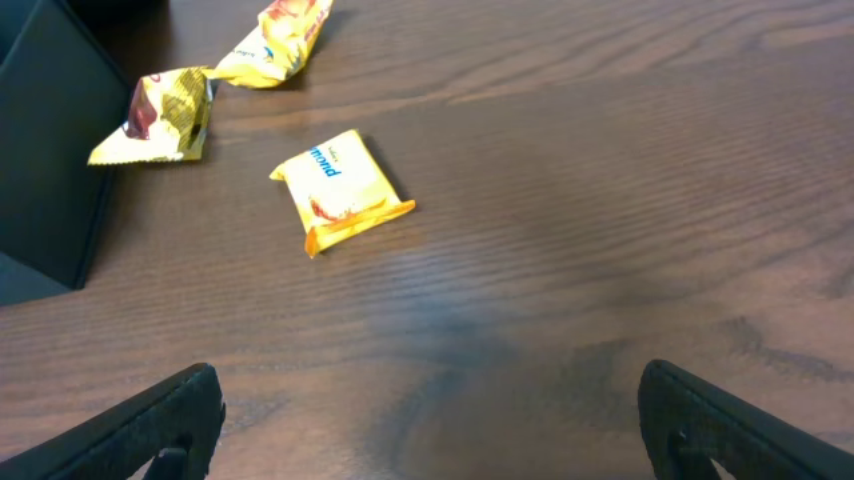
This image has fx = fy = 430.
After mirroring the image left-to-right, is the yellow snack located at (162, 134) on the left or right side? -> Right.
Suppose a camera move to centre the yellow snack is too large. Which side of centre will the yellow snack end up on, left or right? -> Right.
